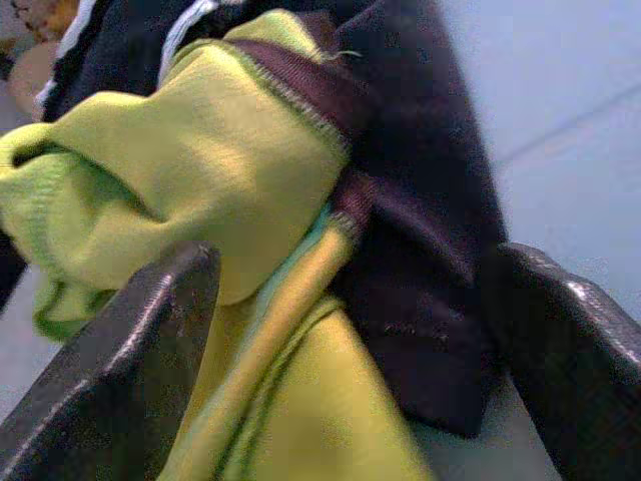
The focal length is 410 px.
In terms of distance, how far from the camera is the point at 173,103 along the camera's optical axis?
10.6 centimetres

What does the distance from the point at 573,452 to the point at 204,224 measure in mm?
88

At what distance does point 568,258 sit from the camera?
0.10 meters

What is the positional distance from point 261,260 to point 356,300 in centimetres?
2.8

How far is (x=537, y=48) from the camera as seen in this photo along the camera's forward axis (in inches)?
4.78

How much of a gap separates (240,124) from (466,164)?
63 mm

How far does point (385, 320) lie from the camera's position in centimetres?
10.7

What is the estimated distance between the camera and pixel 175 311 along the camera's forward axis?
7.1cm

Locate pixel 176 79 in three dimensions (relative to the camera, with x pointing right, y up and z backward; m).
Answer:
(-0.039, 0.043, -0.108)

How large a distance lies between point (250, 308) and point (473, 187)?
6.9cm

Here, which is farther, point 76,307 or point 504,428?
point 76,307

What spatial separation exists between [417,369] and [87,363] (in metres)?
0.07

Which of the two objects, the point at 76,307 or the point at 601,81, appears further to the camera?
the point at 76,307

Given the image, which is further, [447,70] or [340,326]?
[447,70]

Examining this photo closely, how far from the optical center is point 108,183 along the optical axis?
0.12 m

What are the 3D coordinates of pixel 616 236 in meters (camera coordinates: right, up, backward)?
(0.066, 0.001, -0.092)

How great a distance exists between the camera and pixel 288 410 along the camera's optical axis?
9.2 centimetres

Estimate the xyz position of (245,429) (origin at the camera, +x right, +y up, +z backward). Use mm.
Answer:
(-18, -43, -93)

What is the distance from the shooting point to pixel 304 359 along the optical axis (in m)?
0.10

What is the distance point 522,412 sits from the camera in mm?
90

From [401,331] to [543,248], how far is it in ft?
0.13
